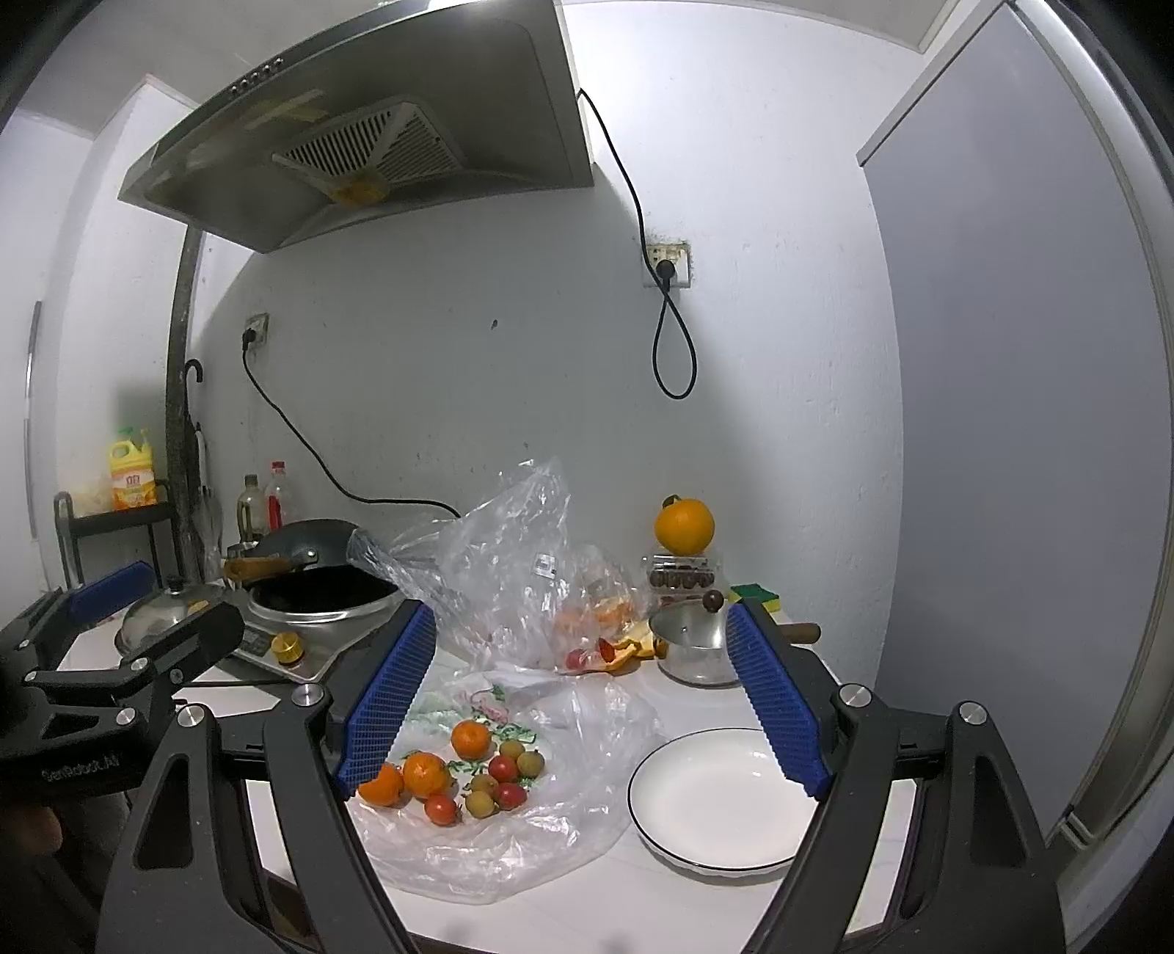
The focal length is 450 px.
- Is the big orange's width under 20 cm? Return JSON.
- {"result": true}
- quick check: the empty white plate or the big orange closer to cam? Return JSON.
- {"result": "empty white plate"}
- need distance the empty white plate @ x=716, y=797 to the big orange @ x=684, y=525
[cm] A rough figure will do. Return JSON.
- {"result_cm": 43}
